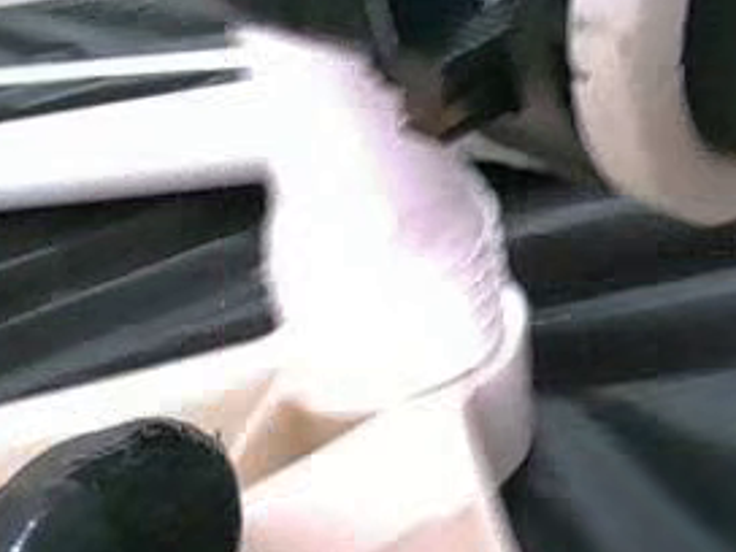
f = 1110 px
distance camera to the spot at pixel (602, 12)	11.3 centimeters.
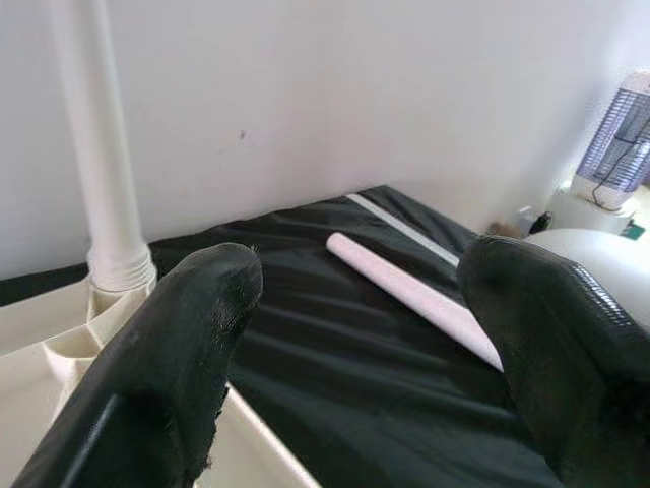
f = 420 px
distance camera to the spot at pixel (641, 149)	115.8 centimeters.
